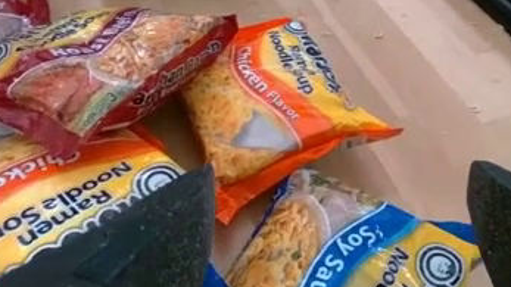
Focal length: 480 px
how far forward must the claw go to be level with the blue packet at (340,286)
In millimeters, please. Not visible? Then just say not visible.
Around 69 mm forward.
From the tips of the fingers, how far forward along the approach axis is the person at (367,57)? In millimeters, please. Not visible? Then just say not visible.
not visible
